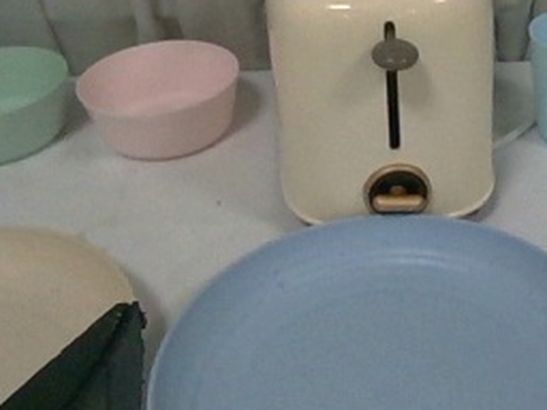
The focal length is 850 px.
(1) Find the distance between the spot at <456, 101> and the camera. In cm, please. No need to be exact.
Solution: 47 cm.
(2) So how far is the spot at <161, 37> from the spot at <270, 257> in cm? No need to be exact.
Solution: 29 cm.
(3) If I'm looking through this camera, how far away is the spot at <227, 364> in cm? No need to be exact.
Solution: 44 cm.
(4) Find which of the spot at <161, 37> and the spot at <278, 26> lies farther from the camera.
Solution: The spot at <161, 37>.
(5) If I'm looking through this camera, how far away is the spot at <317, 178> in cm? No need to be exact.
Solution: 50 cm.
(6) what is distance of the spot at <107, 248> to the camera
In cm, please. No need to be exact.
Solution: 55 cm.
(7) Measure the straight-line distance from the spot at <456, 101> to the spot at <227, 364>. In cm, please. No need to be exact.
Solution: 19 cm.
